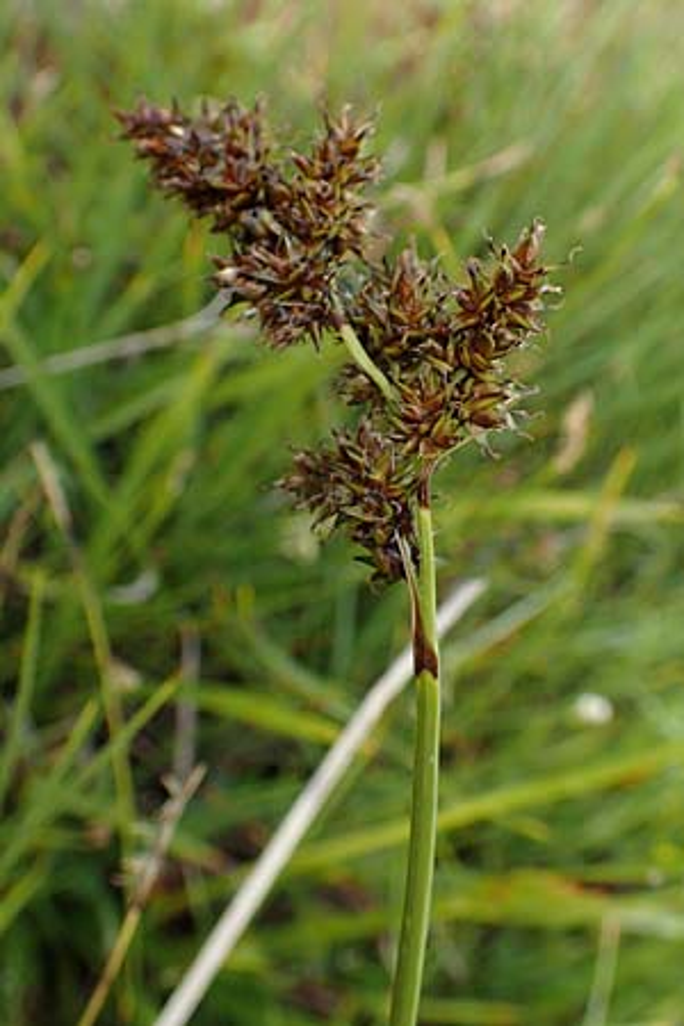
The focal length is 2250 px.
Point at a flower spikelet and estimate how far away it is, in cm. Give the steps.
Position in the image: (361, 495)
Edge pixels: (324, 448), (416, 559)
Size in pixels = sqrt((416 - 324)^2 + (559 - 448)^2) = 144 px
Actual size ≈ 1.2 cm
Distance from the camera = focal length * actual size / size in pixels = 2250 * 1.2 / 144 = 18.8 cm
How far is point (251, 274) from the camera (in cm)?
19.6
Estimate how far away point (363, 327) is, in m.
0.199
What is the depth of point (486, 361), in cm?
19.0
